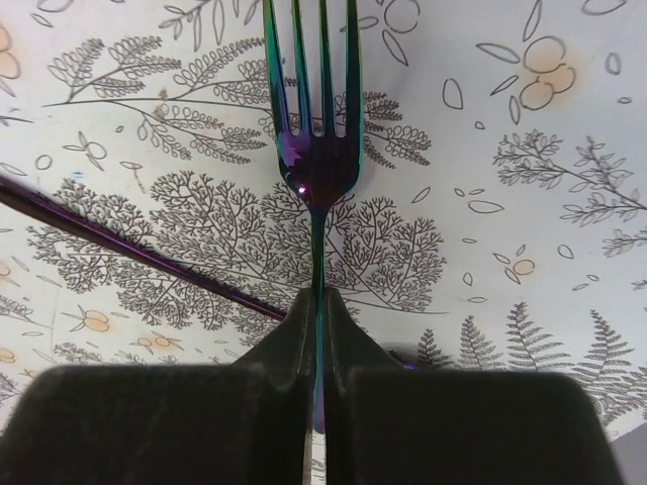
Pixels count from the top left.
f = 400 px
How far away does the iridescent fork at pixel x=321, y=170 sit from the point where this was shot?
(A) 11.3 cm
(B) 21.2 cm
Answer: (A) 11.3 cm
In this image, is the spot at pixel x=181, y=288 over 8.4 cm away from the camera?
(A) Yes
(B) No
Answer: (A) Yes
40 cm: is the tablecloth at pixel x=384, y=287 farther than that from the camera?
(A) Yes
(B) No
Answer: (B) No
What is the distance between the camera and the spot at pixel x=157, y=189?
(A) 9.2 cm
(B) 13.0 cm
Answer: (B) 13.0 cm
